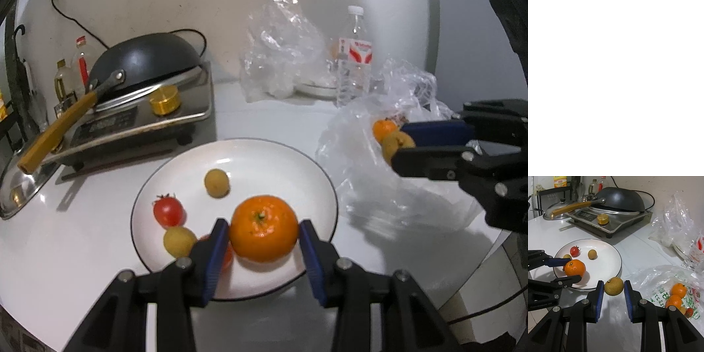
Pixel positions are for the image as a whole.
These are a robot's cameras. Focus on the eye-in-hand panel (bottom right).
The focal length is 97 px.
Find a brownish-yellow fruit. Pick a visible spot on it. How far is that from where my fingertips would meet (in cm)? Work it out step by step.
Where the fingertips would meet: at (614, 284), depth ≈ 12.9 cm
Brownish-yellow fruit: at (613, 286), depth ≈ 11.4 cm
Ahead = object depth − fingertip depth = 11.4 − 12.9 = -1.5 cm
Right of the fingertips ≈ -0.1 cm
Down from the fingertips ≈ -0.2 cm
Straight-line distance = √(ahead² + right² + down²) = √((-1.5)² + (-0.1)² + (-0.2)²) = 1.5 cm
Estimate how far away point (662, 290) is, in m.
0.23
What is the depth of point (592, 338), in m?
0.13
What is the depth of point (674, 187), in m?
0.38
